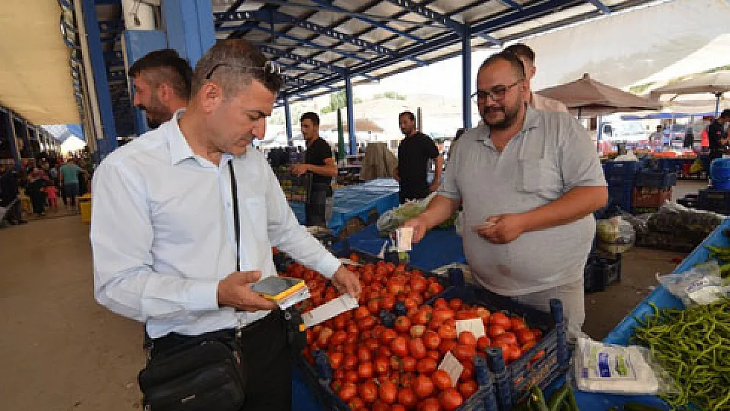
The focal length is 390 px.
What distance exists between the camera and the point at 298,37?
47.7ft

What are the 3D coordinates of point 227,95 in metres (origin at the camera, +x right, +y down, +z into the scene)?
(-0.46, -0.37, 1.31)

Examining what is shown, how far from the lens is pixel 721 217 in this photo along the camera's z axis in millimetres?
5027

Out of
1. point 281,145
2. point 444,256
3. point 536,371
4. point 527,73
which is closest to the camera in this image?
point 536,371

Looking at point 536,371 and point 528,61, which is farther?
point 528,61

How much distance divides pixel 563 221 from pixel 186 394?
1.71 m

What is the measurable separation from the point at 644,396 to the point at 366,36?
46.1 ft

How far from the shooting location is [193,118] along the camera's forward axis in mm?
1396

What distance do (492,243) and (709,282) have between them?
1.14 m

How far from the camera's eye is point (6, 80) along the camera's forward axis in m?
13.6

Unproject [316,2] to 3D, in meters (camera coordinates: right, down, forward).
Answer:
(-1.35, -5.57, 10.84)

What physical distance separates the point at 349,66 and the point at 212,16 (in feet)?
50.9

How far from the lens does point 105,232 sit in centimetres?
123

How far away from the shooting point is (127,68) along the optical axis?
328 centimetres

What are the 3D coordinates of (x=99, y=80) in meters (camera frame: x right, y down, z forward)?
(-4.19, -1.97, 6.23)

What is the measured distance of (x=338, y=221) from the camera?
16.5 ft

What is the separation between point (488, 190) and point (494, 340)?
2.49ft

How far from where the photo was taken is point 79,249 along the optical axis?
8.06 metres

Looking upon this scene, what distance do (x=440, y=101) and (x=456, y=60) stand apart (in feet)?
12.5

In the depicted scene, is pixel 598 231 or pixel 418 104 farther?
pixel 418 104

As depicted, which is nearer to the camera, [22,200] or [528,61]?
[528,61]

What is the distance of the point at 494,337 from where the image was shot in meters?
1.69

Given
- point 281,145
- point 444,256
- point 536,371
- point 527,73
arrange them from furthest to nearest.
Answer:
point 281,145
point 444,256
point 527,73
point 536,371
